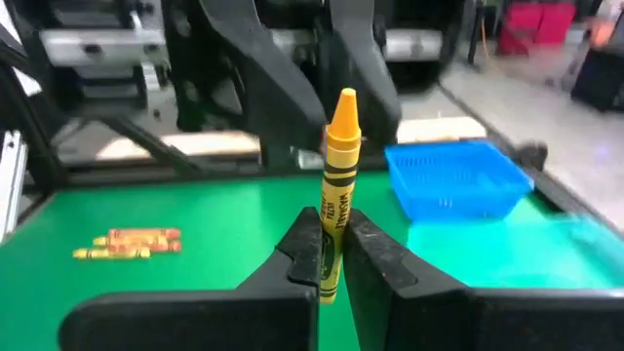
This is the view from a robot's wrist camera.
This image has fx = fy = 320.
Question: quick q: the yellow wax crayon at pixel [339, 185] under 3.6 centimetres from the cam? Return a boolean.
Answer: False

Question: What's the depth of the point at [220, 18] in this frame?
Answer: It's about 10.3 centimetres away.

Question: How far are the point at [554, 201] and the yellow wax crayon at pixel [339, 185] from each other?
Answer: Best guess: 45.4 centimetres.

